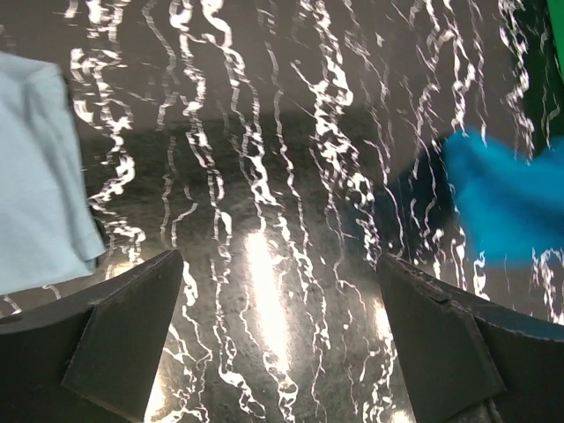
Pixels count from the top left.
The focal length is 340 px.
[request] I need to know whether the cloth @ (51, 244) is less than 10 cm from the hand's fingertips.
[reply] no
